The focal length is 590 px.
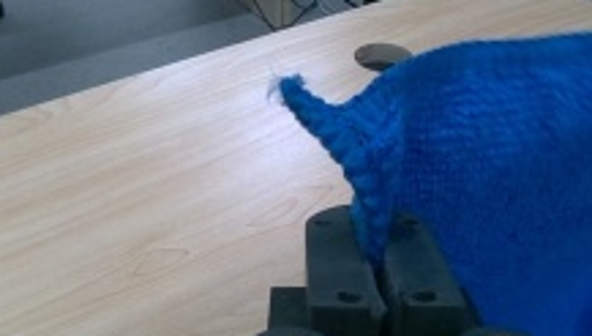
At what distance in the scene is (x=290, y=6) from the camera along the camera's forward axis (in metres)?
1.799

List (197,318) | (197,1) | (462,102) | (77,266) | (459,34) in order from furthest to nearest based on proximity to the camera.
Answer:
1. (197,1)
2. (459,34)
3. (77,266)
4. (197,318)
5. (462,102)

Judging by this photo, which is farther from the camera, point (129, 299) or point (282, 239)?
point (282, 239)

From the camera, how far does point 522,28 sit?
54.3cm

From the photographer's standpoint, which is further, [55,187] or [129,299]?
[55,187]

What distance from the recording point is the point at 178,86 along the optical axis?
452mm

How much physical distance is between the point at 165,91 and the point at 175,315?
20.7 cm

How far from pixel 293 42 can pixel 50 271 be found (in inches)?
11.28

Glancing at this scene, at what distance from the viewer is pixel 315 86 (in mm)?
457

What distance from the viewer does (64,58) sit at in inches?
63.98

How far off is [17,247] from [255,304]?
0.136 metres

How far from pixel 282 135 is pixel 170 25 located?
58.65 inches

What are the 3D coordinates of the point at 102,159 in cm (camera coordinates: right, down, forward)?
(-12.4, -0.5, 38.1)

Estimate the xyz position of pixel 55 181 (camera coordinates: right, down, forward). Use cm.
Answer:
(-14.7, 0.9, 36.4)

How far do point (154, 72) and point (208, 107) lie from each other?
6.7 centimetres

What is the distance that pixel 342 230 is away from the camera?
0.105m

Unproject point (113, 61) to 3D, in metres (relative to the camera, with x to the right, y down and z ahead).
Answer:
(-0.491, -0.283, 1.626)

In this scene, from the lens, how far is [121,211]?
0.344 metres

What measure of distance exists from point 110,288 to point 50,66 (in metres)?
1.439

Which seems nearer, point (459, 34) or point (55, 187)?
point (55, 187)

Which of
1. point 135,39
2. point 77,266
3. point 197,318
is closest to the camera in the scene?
point 197,318

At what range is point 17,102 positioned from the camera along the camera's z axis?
4.789 ft

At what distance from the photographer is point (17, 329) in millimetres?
279
